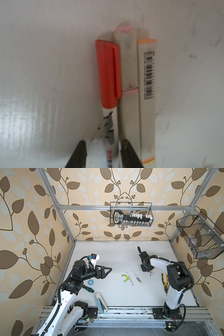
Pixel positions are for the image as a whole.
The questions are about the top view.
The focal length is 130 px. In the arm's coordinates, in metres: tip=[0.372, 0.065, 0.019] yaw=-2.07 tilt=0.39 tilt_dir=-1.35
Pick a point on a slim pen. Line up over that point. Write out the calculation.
Slim pen: at (107, 122)
Going straight down, the gripper lands at: (102, 147)
Gap right in the picture ≈ 0.004 m
Gap up in the picture ≈ 0.020 m
Picture right, in the arm's axes = (cos(yaw), sin(yaw)) = (cos(-2.07), sin(-2.07)) = (-0.479, -0.878)
Picture up, in the arm's axes = (-sin(yaw), cos(yaw)) = (0.878, -0.479)
Move = gap right * picture right + gap up * picture up = 0.004 * (-0.479, -0.878) + 0.020 * (0.878, -0.479) = (0.016, -0.013) m
Target = tip + move = (0.372, 0.065) + (0.016, -0.013) = (0.388, 0.052) m
Length of the move = sqrt(0.016^2 + (-0.013)^2) = 0.021 m
Lined up already (within 0.02 m)? 0.021 >= 0.02, so no
